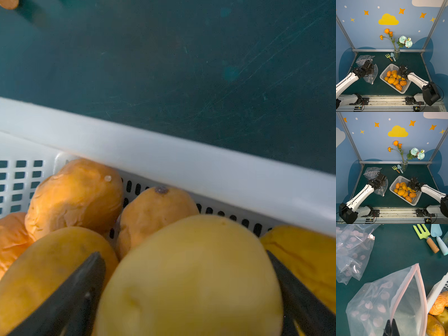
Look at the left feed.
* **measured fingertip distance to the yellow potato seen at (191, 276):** 3.5 centimetres.
